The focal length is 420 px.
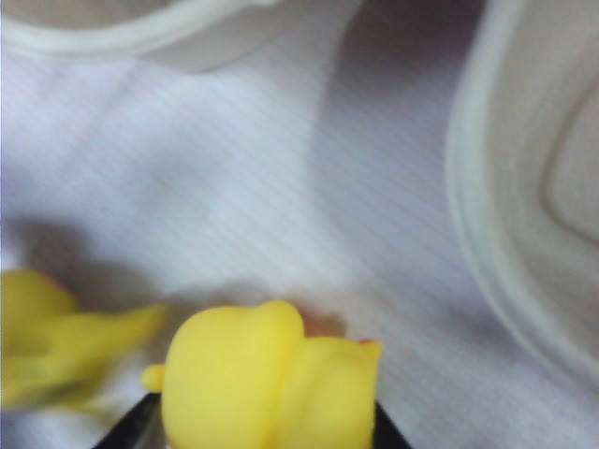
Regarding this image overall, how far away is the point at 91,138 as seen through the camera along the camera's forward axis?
12.2 centimetres

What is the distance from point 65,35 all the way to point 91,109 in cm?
5.6

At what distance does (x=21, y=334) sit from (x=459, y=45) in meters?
0.130

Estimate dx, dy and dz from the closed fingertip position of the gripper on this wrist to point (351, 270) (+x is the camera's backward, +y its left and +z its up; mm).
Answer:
(-16, -21, 25)

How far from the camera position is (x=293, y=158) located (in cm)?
11.6

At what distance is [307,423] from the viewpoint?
78 millimetres

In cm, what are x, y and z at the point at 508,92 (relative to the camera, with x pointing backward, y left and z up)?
(-9.3, -4.4, 2.9)

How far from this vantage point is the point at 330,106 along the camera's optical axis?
0.116 meters

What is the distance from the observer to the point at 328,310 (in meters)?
0.112

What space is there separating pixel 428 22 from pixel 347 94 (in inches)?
1.11

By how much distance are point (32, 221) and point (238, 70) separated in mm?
73

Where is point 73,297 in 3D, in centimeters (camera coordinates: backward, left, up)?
(-11.8, 6.4, -2.1)

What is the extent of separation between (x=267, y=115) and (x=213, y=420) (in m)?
0.077

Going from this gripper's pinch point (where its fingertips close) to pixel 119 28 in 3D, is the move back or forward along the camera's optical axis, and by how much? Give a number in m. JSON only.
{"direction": "back", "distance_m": 0.025}

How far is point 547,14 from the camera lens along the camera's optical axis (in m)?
0.090

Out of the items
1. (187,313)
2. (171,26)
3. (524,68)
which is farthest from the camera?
(187,313)

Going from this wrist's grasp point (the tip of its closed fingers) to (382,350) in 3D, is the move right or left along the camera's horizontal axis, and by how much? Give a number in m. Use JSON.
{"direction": "right", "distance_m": 0.029}

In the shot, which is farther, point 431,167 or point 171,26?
point 431,167

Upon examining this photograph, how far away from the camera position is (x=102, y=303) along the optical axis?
119mm

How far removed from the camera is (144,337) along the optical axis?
0.375 ft

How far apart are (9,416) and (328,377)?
99 mm

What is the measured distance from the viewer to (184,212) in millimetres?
118

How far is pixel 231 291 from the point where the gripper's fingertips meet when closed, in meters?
0.029

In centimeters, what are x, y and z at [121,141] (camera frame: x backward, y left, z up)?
(-12.1, 5.2, 2.3)

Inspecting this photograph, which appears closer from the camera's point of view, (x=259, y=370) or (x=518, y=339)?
(x=259, y=370)

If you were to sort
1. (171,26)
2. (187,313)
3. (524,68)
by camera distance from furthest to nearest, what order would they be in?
(187,313)
(524,68)
(171,26)

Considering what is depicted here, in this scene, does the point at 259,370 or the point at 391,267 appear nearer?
the point at 259,370
